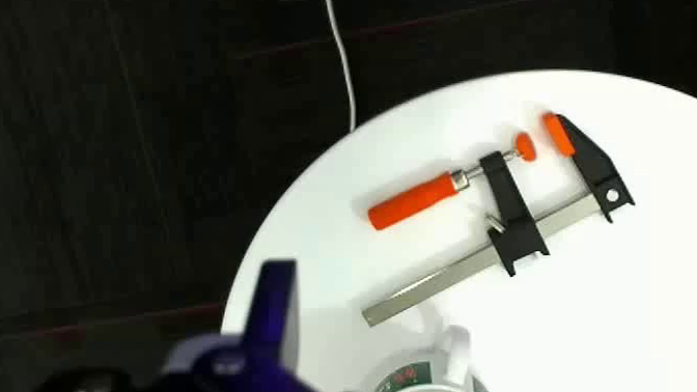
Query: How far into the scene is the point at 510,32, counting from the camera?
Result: About 4.3ft.
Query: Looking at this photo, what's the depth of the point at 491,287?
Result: About 2.2ft.
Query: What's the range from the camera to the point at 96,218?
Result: About 4.8ft.
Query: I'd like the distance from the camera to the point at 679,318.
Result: About 2.2ft.
